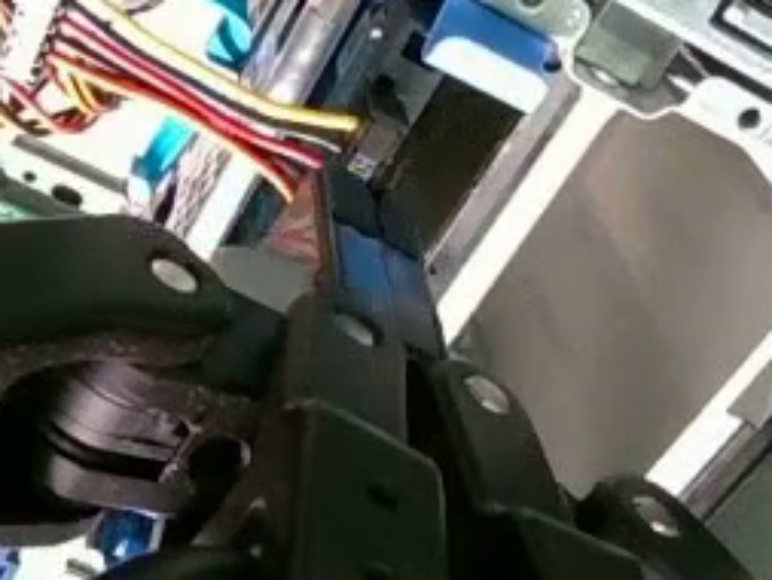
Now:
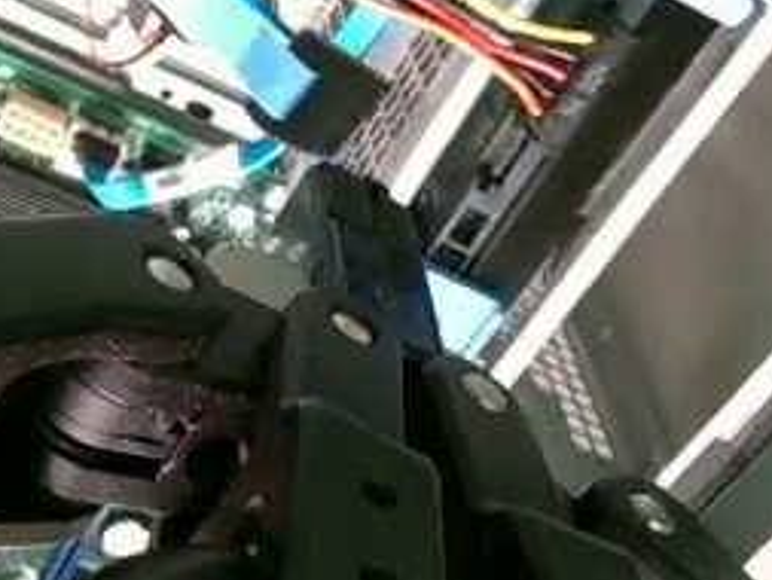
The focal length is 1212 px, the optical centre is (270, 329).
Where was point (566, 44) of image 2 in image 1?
[326, 130]
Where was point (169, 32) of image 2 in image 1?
[17, 110]
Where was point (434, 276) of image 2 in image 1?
hidden
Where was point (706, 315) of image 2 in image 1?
[589, 446]
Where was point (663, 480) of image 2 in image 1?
out of view
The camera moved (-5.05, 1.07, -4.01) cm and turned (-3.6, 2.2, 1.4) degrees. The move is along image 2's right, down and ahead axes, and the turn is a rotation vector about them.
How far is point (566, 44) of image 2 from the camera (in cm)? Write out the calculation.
In image 1: (326, 130)
Lens distortion: small
Corrected for the turn = (326, 130) rotated by (3.6, -2.2, -1.4) degrees = (274, 50)
Shift in x = 274 − 566 = -292 px
Pixels from centre = 274 − 270 = 4 px
Depth = (focal length × move right − pixels from centre × move ahead) ÷ shift = (1212 × (-5.05) − 4 × (-4.01)) ÷ (-292) = (-6120.6 − (-16.04)) ÷ (-292) = -6104.56 ÷ (-292) = 20.9 cm
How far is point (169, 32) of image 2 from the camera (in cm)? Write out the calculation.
In image 1: (17, 110)
Lens distortion: small
Corrected for the turn = (17, 110) rotated by (3.6, -2.2, -1.4) degrees = (-42, 35)
Shift in x = -42 − 169 = -211 px
Pixels from centre = -42 − 270 = -312 px
Depth = (focal length × move right − pixels from centre × move ahead) ÷ shift = (1212 × (-5.05) − (-312) × (-4.01)) ÷ (-211) = (-6120.6 − 1251.12) ÷ (-211) = -7371.72 ÷ (-211) = 34.9 cm
